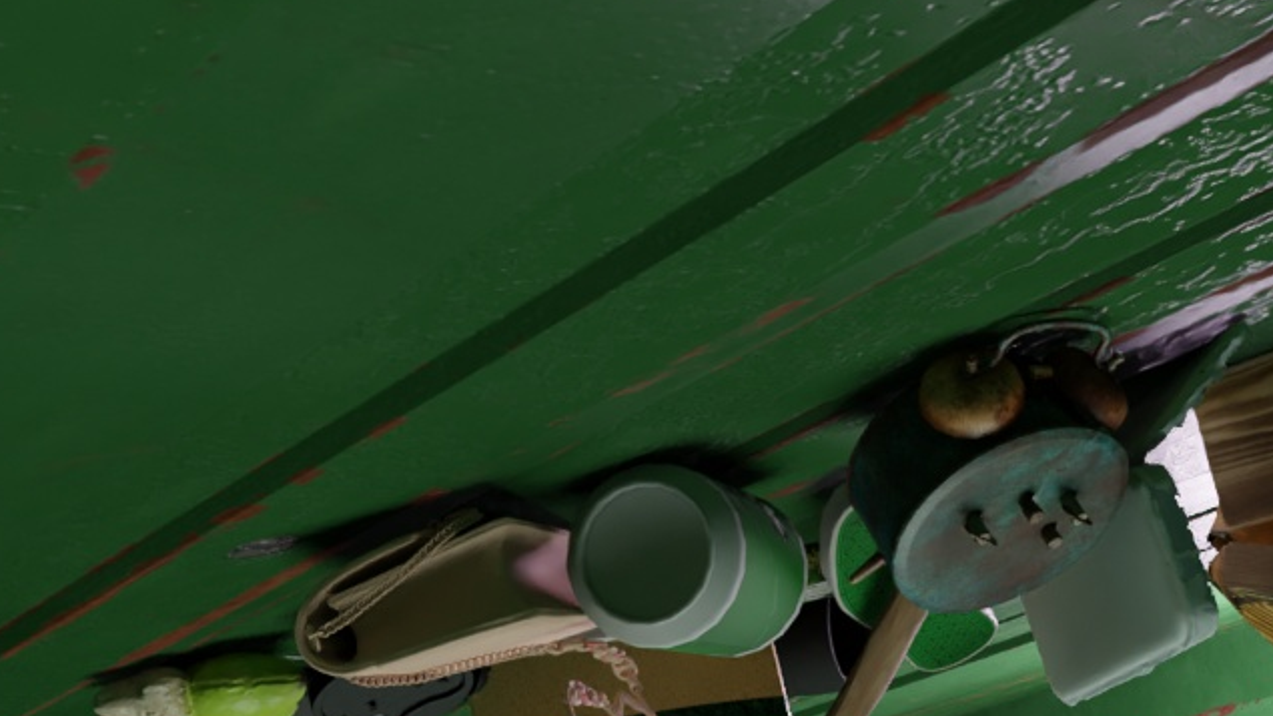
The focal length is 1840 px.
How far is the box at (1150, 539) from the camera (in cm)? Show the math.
Opposite edges: (1241, 324), (1066, 704)
True span ≈ 22.0 cm
Span in the image = √((1241 − 1066)² + (704 − 324)²) = 418 px
Depth = focal length × true span / span in the image = 1840 × 22.0 / 418 = 96.8 cm
